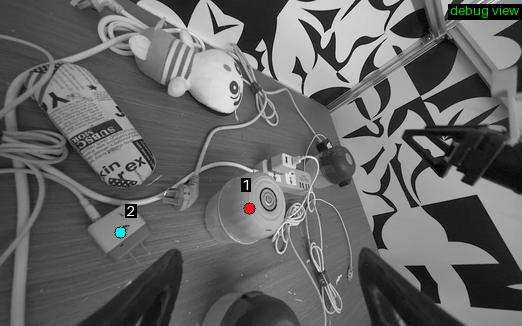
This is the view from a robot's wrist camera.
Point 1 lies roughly 120mm from the fingertips.
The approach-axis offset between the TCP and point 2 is 75mm.
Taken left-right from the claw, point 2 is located 154mm to the left.
